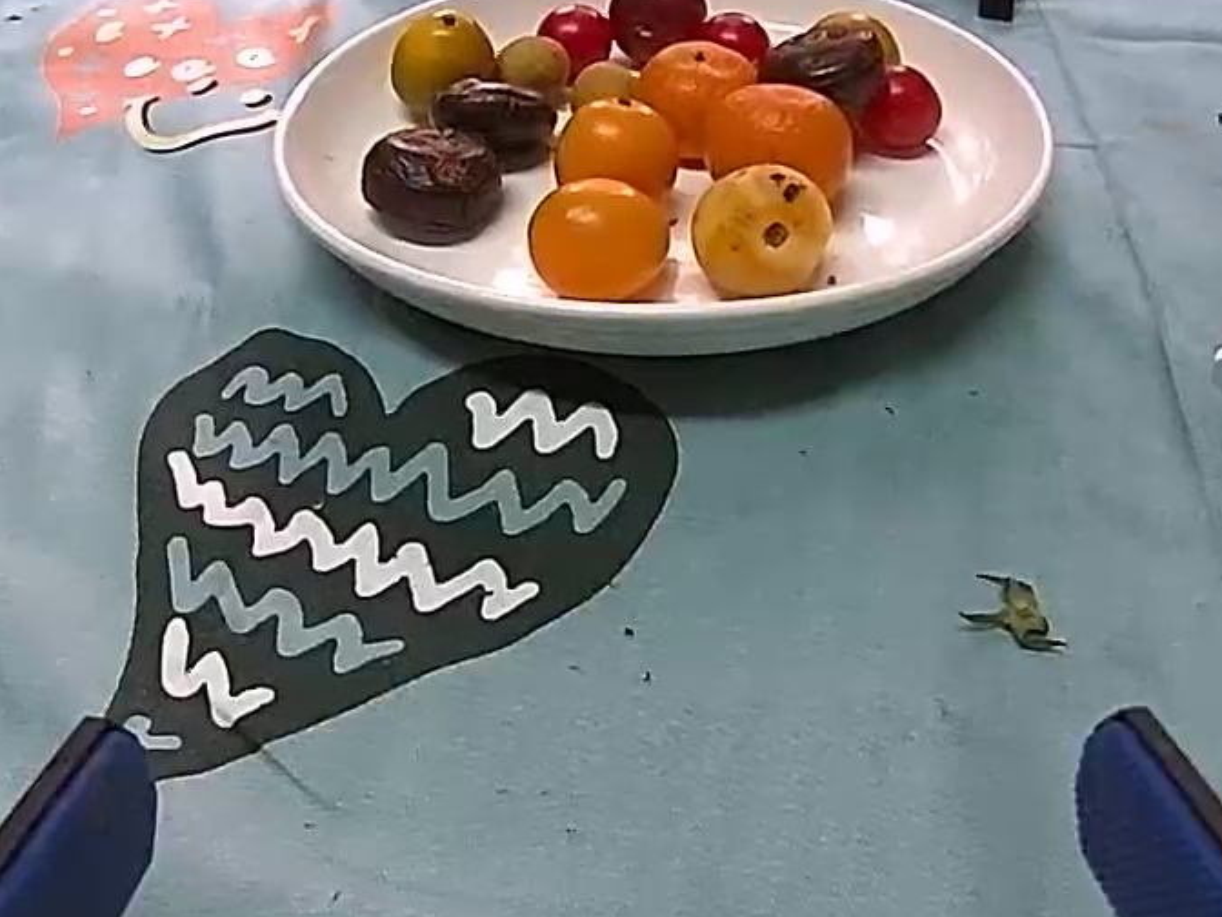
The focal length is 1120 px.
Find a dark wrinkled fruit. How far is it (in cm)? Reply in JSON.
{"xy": [431, 184], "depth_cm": 32.9}
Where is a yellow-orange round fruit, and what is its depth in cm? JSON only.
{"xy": [593, 233], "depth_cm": 29.6}
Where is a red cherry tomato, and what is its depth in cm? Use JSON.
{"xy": [906, 110], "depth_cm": 36.0}
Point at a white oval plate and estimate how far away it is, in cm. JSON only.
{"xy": [935, 217], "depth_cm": 34.4}
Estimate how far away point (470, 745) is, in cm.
21.7
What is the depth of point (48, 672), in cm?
23.0
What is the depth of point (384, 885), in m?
0.192
